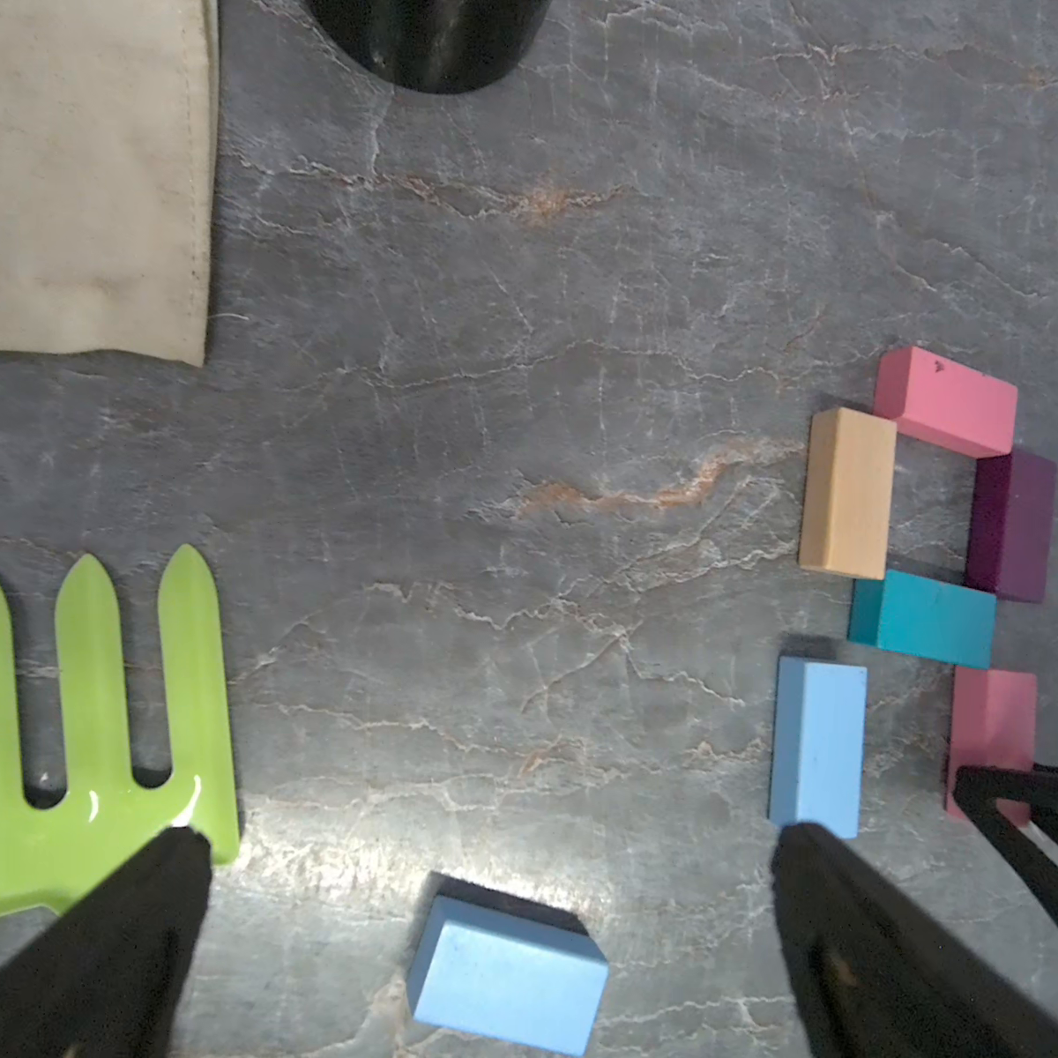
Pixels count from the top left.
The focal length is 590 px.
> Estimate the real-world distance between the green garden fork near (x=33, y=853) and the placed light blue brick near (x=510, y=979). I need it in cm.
roughly 14.4 cm
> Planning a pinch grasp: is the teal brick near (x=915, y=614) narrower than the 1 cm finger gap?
nope
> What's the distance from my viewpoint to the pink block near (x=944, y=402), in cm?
roughly 24.3 cm
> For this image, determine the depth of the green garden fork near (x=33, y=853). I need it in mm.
roughly 163 mm
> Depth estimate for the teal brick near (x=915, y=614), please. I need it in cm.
roughly 23.6 cm
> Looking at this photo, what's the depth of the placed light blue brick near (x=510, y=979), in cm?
roughly 18.9 cm
